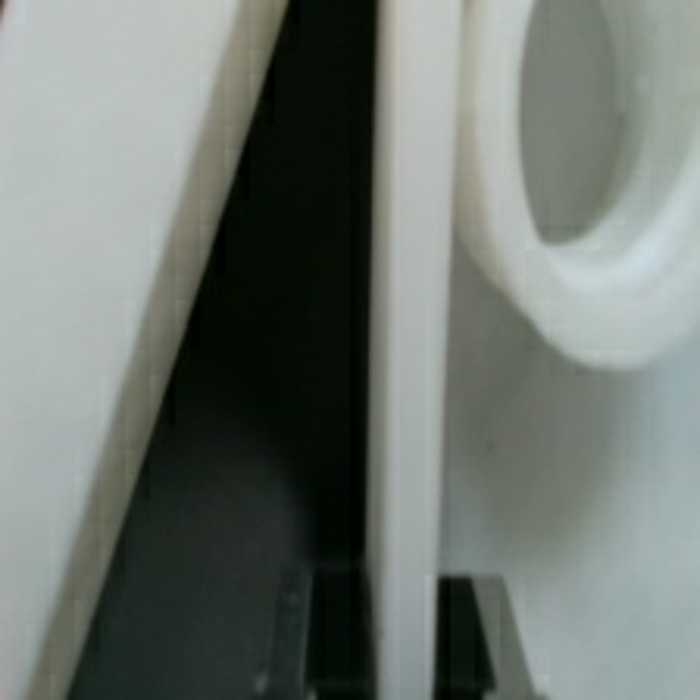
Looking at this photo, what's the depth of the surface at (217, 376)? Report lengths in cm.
9.1 cm
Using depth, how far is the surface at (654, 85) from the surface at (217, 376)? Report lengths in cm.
7.3 cm
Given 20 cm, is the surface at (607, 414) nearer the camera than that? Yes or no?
Yes
